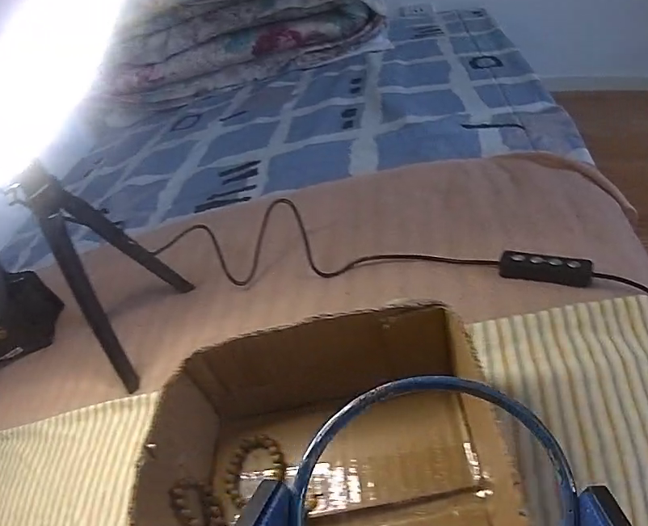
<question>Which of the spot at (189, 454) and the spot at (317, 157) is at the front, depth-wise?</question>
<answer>the spot at (189, 454)</answer>
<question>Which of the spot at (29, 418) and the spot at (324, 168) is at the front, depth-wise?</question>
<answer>the spot at (29, 418)</answer>
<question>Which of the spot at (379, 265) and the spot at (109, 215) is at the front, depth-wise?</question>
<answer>the spot at (379, 265)</answer>
